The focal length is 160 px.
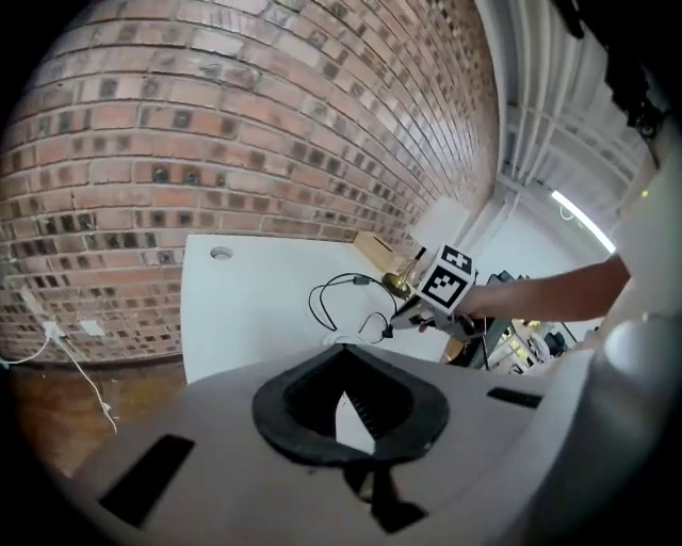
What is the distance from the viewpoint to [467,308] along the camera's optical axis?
0.203 meters

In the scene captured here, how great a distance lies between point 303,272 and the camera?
453 millimetres

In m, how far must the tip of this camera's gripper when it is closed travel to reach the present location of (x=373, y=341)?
0.287

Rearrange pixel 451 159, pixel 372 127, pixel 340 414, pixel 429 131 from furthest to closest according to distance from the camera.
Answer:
pixel 451 159
pixel 429 131
pixel 372 127
pixel 340 414

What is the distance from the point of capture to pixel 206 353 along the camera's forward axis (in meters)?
0.184

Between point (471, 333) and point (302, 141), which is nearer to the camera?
point (471, 333)

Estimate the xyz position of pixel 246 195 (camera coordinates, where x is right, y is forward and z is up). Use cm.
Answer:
(-26.3, 38.7, 19.7)

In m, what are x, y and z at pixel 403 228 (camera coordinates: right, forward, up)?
(0.418, 1.040, 0.258)

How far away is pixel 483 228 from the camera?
2525mm

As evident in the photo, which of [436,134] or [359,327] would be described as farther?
[436,134]

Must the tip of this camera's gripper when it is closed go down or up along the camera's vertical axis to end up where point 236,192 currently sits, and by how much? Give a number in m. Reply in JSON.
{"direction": "up", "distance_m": 0.252}

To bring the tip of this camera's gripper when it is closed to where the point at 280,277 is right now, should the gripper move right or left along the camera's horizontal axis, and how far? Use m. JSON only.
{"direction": "left", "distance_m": 0.164}

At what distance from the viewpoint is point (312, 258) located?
0.536m

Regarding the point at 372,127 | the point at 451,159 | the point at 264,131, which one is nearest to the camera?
the point at 264,131

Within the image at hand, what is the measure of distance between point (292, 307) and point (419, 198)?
3.210 feet

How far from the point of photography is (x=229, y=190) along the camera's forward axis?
35.0cm

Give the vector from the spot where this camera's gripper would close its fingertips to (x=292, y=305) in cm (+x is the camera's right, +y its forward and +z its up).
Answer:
(-11.7, 23.3, -3.3)

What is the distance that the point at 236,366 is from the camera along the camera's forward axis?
0.639 ft

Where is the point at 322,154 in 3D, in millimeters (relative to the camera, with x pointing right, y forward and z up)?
(-59, 430, 343)

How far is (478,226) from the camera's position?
258.3 centimetres

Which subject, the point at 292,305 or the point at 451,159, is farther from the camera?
the point at 451,159

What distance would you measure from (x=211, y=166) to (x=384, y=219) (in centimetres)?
77.6

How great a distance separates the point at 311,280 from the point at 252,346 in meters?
0.236

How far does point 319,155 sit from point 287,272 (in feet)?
1.186

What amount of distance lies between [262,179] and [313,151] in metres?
0.169

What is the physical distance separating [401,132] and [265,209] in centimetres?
59.8

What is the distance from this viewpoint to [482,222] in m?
2.537
